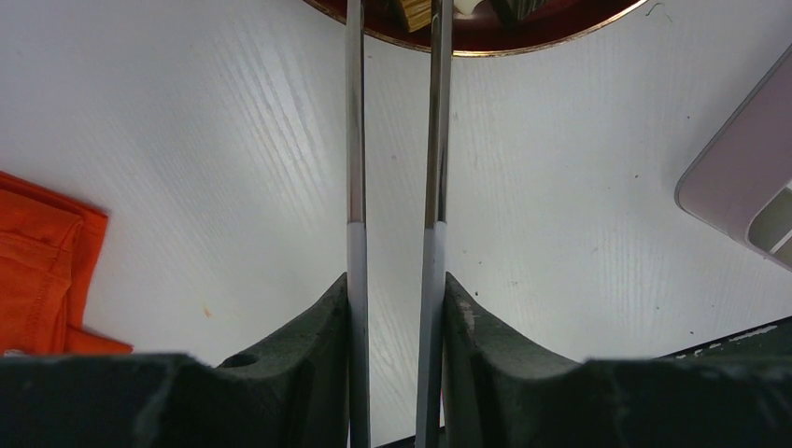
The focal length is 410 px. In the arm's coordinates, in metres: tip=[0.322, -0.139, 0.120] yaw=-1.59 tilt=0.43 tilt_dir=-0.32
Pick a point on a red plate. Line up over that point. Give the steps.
Red plate: pixel (565, 19)
Where the gripper would land: (373, 175)
Gap right in the image ≈ 0.099 m
Gap up in the image ≈ 0.085 m
Image right, in the arm's axes = (cos(yaw), sin(yaw)) = (cos(-1.59), sin(-1.59)) = (-0.019, -1.000)
Image up, in the arm's axes = (-sin(yaw), cos(yaw)) = (1.000, -0.019)
Move = gap right × image right + gap up × image up = 0.099 × (-0.019, -1.000) + 0.085 × (1.000, -0.019) = (0.083, -0.101) m
Target = tip + move = (0.322, -0.139) + (0.083, -0.101) = (0.405, -0.240) m
Length of the move = √(0.083² + (-0.101)²) = 0.131 m
Lined up before the move (within 0.02 m)? 0.131 ≥ 0.02, so no
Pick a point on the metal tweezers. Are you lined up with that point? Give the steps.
Metal tweezers: pixel (432, 280)
Where the gripper would land: (373, 175)
Gap right in the image ≈ 0.006 m
Gap up in the image ≈ 0.019 m, ignoring height (the point only appears below the landing spot because of the viewpoint)
Image right, in the arm's axes = (cos(yaw), sin(yaw)) = (cos(-1.59), sin(-1.59)) = (-0.019, -1.000)
Image up, in the arm's axes = (-sin(yaw), cos(yaw)) = (1.000, -0.019)
Move = gap right × image right + gap up × image up = 0.006 × (-0.019, -1.000) + 0.019 × (1.000, -0.019) = (0.019, -0.006) m
Target = tip + move = (0.322, -0.139) + (0.019, -0.006) = (0.341, -0.145) m
Length of the move = √(0.019² + (-0.006)²) = 0.01992 m
Lined up (within 0.02 m)? 0.01992 < 0.02, so yes
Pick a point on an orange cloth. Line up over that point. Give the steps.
Orange cloth: pixel (50, 226)
Where the gripper would land: (373, 175)
Gap right in the image ≈ -0.172 m
Gap up in the image ≈ -0.011 m
Image right, in the arm's axes = (cos(yaw), sin(yaw)) = (cos(-1.59), sin(-1.59)) = (-0.019, -1.000)
Image up, in the arm's axes = (-sin(yaw), cos(yaw)) = (1.000, -0.019)
Move = gap right × image right + gap up × image up = -0.172 × (-0.019, -1.000) + (-0.011) × (1.000, -0.019) = (-0.008, 0.172) m
Target = tip + move = (0.322, -0.139) + (-0.008, 0.172) = (0.314, 0.033) m
Length of the move = √((-0.008)² + 0.172²) = 0.172 m
Lined up before the move (within 0.02 m)? 0.172 ≥ 0.02, so no
